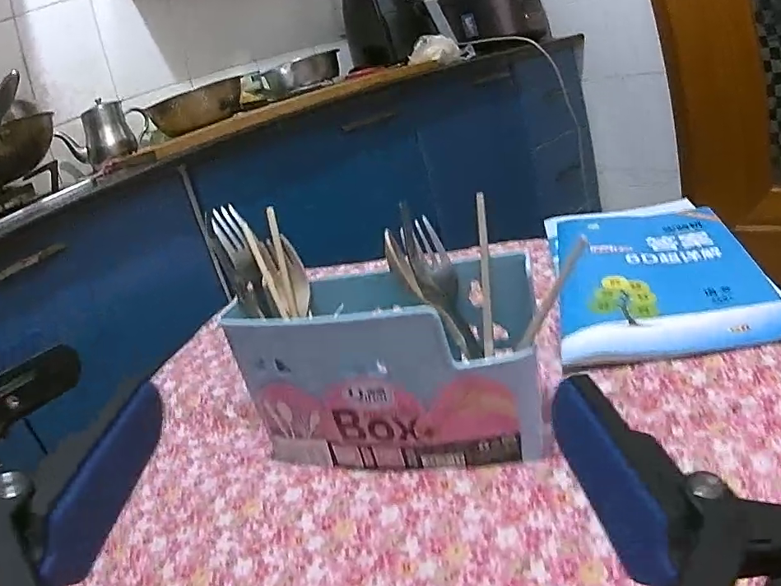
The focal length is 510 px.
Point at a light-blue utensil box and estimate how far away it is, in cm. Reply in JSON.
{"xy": [364, 382], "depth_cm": 27.4}
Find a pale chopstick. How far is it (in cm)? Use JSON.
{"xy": [542, 312], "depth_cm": 25.1}
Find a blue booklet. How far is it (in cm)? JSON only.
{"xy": [662, 282], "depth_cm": 37.7}
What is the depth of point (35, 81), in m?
0.959
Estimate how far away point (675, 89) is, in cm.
114.3
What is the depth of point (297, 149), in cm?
83.2
